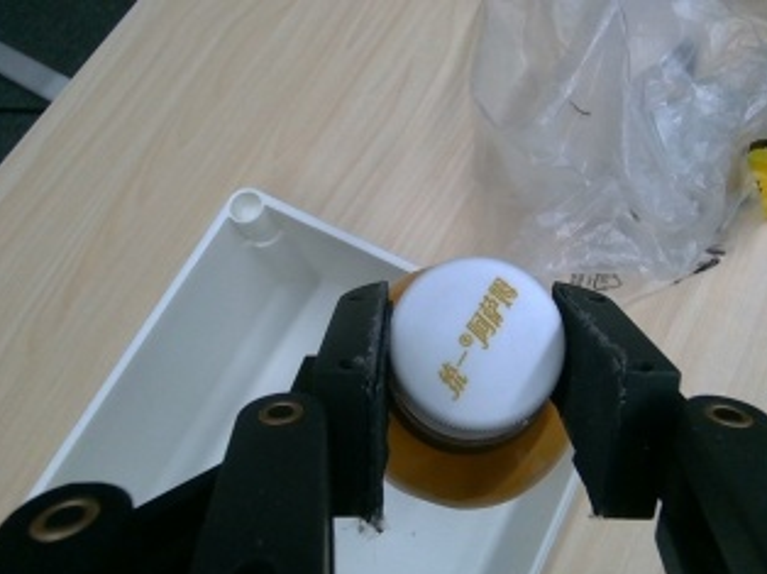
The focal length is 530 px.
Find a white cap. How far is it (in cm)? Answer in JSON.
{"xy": [477, 338], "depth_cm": 9.2}
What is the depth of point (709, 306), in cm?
30.5
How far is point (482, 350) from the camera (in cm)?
9.1
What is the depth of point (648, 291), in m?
0.310
